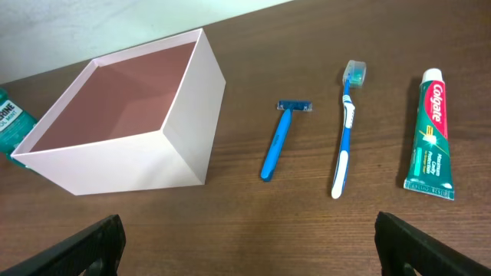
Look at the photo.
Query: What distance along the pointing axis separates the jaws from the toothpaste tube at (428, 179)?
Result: About 10 centimetres.
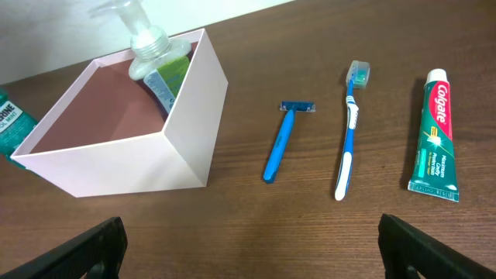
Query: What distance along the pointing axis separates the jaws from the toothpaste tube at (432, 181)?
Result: About 10 centimetres.
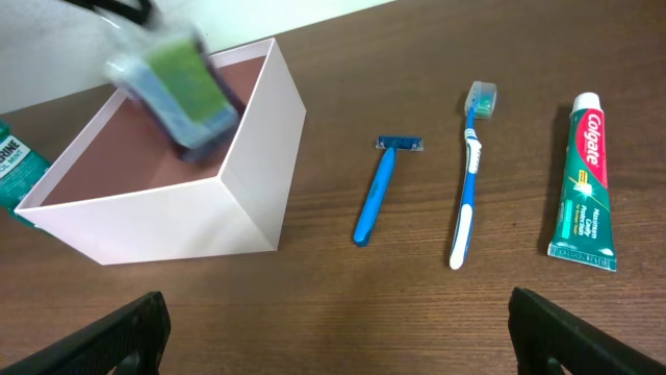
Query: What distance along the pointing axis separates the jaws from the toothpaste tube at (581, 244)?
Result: About 10 centimetres.
